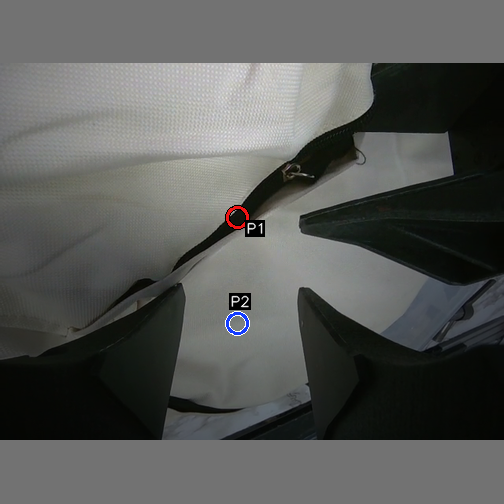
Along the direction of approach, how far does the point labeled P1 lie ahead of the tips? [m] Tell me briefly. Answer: About 0.024 metres, forward only.
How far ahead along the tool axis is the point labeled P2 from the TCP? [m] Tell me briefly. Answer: Close to 0.016 metres.
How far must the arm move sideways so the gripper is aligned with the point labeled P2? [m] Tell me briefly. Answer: Close to 0.005 metres to the left.
